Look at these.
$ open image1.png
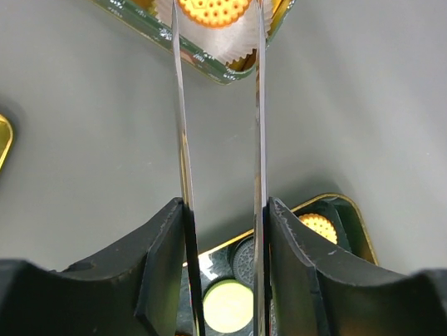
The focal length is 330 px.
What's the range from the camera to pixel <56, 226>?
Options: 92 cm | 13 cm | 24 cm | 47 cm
24 cm
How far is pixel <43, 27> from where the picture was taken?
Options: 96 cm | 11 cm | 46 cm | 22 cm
22 cm
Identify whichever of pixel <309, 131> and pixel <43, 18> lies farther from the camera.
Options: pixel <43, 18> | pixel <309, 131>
pixel <309, 131>
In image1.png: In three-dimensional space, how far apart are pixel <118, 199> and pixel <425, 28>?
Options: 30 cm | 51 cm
30 cm
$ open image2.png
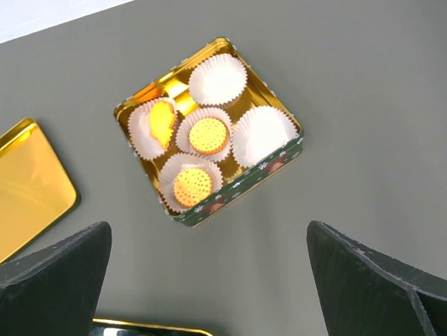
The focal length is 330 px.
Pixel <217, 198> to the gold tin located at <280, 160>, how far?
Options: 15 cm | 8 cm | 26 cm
8 cm
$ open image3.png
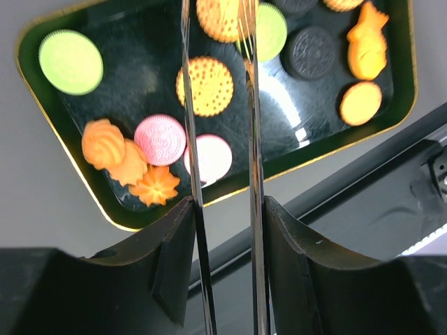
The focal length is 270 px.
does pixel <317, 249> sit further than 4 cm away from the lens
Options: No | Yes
Yes
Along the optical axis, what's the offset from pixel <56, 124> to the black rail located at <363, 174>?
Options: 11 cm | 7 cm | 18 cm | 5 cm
11 cm
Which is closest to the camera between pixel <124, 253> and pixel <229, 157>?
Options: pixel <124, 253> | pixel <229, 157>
pixel <124, 253>
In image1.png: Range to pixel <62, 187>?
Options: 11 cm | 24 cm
24 cm
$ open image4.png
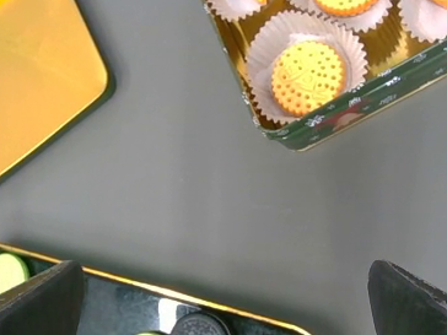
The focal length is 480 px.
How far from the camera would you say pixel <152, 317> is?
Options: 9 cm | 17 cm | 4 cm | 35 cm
35 cm
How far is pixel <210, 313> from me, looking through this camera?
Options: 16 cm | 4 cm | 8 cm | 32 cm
32 cm
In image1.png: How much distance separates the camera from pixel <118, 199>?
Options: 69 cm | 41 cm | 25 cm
25 cm
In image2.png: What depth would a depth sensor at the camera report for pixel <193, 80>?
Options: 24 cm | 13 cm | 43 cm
43 cm
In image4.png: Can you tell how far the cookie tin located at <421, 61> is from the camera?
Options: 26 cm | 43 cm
26 cm
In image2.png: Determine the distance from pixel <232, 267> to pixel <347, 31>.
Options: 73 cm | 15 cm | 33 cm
33 cm
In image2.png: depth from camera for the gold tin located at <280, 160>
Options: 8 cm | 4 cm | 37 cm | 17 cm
37 cm
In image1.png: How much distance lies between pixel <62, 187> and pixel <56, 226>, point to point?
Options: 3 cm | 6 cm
3 cm
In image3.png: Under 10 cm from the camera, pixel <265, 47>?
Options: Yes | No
No
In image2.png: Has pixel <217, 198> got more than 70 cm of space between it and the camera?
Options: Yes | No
No
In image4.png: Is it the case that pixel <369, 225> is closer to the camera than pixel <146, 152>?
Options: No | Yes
Yes
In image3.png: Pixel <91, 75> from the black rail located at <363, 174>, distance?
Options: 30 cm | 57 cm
30 cm
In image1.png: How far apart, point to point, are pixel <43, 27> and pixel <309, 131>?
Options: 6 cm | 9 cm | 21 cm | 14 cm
21 cm
